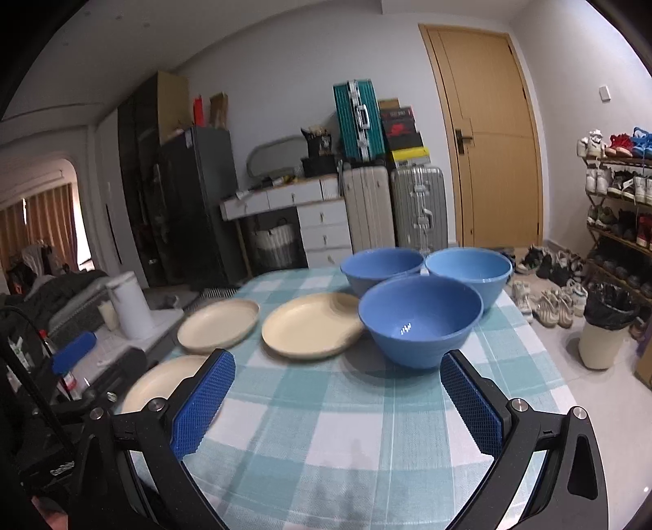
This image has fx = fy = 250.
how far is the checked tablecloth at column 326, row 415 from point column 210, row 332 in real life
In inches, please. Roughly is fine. 13 in
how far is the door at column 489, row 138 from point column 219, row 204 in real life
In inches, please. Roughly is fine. 93 in
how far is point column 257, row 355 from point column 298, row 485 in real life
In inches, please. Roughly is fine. 10 in
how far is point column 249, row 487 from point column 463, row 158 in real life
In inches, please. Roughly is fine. 89 in
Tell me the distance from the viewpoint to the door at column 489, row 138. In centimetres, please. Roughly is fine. 157 cm
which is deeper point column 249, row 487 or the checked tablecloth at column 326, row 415 the checked tablecloth at column 326, row 415
